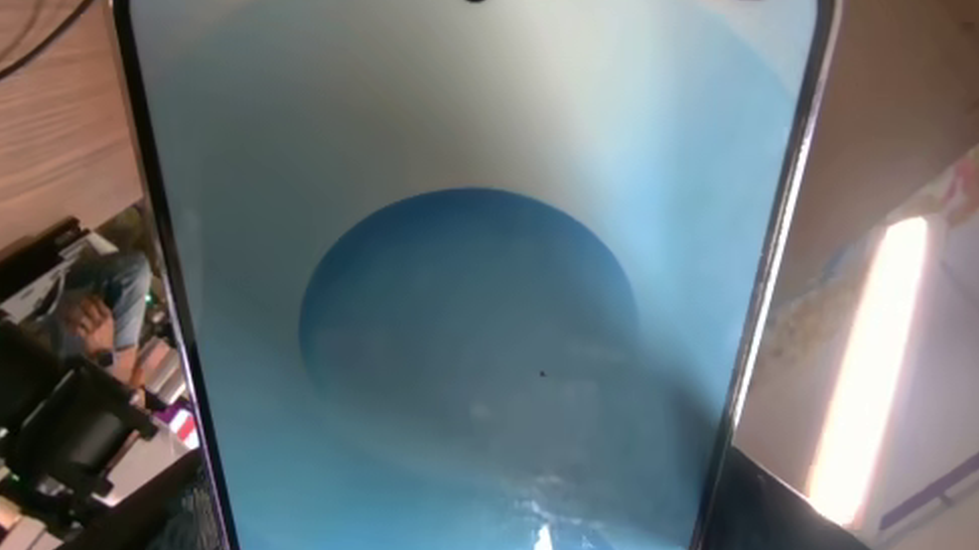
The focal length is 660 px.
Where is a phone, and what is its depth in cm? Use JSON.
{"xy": [474, 113], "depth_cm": 6.6}
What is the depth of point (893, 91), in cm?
85.5
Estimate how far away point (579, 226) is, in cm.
7.1
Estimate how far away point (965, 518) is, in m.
2.265
